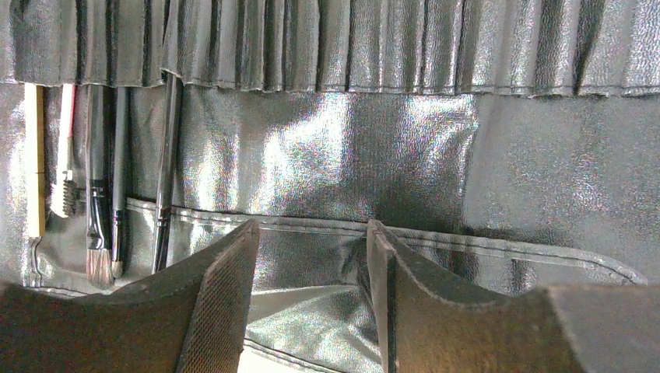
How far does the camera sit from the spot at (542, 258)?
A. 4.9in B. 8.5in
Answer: A. 4.9in
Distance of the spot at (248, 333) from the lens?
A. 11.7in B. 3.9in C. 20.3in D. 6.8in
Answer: D. 6.8in
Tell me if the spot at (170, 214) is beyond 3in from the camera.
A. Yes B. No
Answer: A. Yes
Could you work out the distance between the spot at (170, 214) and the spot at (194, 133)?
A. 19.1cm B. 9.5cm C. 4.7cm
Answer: C. 4.7cm
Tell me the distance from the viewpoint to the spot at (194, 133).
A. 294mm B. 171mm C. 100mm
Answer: B. 171mm
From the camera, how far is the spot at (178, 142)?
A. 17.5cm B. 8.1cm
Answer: A. 17.5cm
